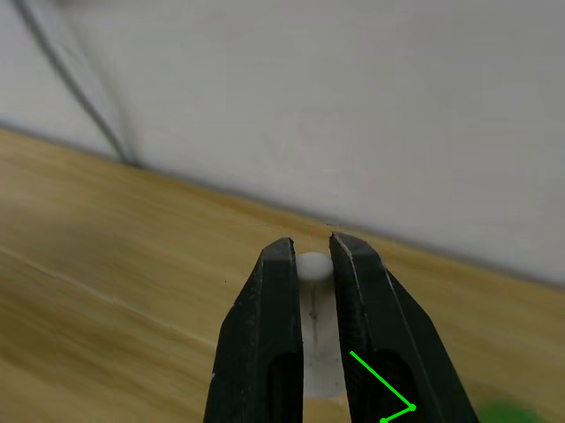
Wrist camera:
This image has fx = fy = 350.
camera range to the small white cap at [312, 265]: 0.090 m
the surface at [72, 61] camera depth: 0.220 m
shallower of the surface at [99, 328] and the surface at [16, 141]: the surface at [99, 328]
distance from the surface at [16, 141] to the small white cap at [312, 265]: 0.358 m
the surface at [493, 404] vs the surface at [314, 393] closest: the surface at [314, 393]
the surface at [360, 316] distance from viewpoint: 0.067 m
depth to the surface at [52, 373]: 0.187 m
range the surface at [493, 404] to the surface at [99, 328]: 0.212 m
